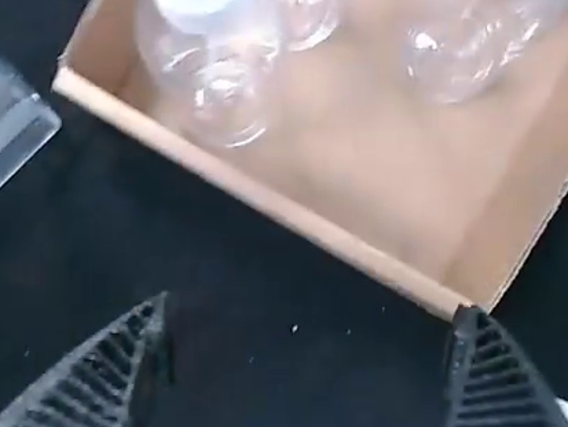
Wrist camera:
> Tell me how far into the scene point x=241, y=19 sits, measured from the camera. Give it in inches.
About 6.3 inches.
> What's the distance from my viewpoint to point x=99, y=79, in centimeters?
Close to 22.7 centimeters.
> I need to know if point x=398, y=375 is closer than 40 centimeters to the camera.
Yes.
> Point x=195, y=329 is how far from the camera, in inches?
Depth: 9.6 inches.
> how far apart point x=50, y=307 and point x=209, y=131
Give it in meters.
About 0.096 meters, straight-line.
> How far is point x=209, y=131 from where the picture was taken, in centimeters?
Its depth is about 22.9 centimeters.
